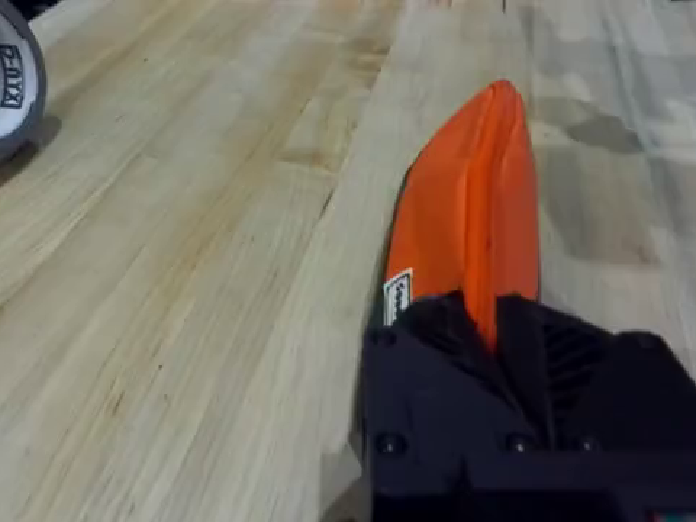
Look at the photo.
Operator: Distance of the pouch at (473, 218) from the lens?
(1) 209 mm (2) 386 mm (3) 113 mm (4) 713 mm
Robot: (1)
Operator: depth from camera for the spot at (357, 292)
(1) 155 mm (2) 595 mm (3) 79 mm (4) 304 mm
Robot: (4)
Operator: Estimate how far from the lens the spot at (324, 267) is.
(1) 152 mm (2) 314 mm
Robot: (2)
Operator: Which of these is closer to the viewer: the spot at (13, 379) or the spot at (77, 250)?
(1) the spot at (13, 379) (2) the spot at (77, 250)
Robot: (1)
